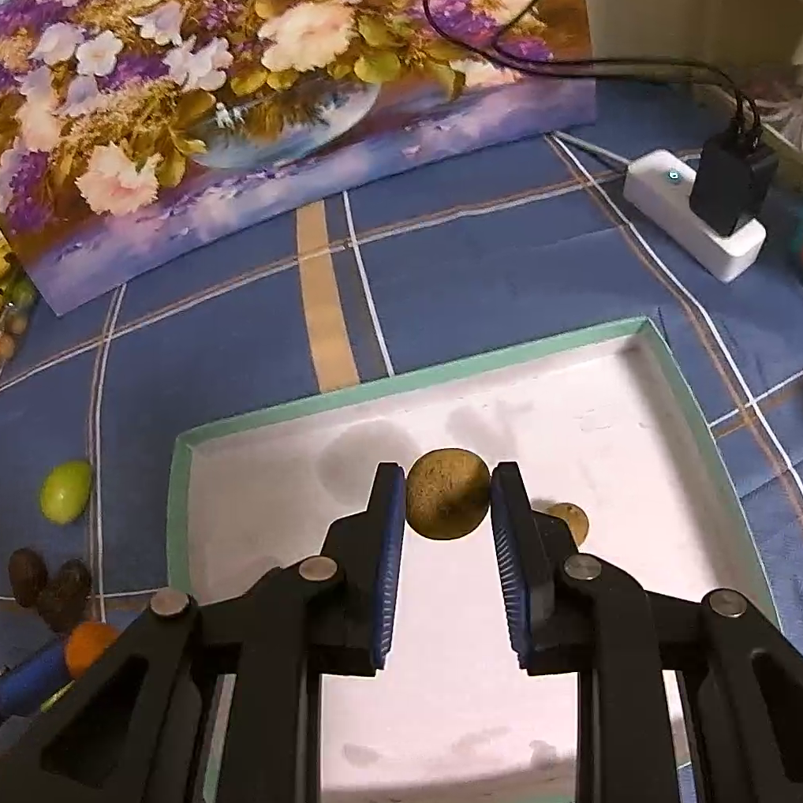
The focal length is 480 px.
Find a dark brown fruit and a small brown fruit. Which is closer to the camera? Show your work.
Dark brown fruit: at (65, 599), depth ≈ 21.4 cm
Small brown fruit: at (446, 488), depth ≈ 12.5 cm
Depths: 12.5 < 21.4
Closer: small brown fruit
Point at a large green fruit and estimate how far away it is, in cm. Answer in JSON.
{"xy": [65, 492], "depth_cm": 25.2}
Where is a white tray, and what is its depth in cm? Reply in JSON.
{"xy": [450, 737], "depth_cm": 17.9}
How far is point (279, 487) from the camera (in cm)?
26.4
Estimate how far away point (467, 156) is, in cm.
40.8
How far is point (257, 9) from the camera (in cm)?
27.9
